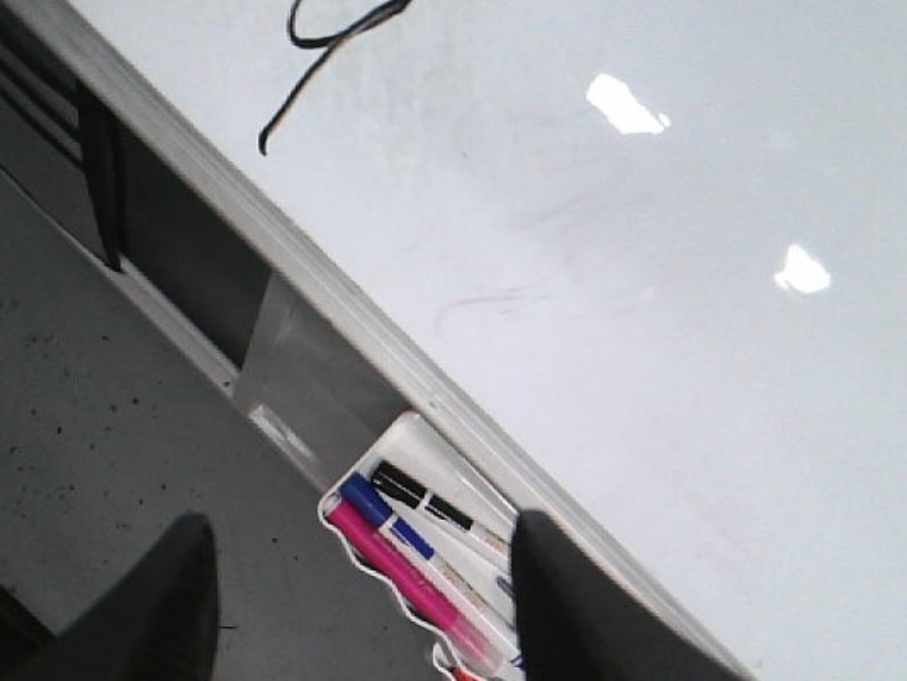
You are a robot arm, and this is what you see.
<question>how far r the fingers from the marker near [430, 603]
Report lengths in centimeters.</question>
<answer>My estimate: 36.6 centimeters.</answer>
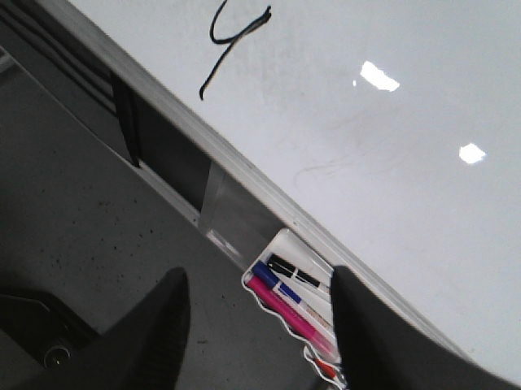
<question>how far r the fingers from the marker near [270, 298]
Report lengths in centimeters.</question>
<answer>My estimate: 33.9 centimeters.</answer>
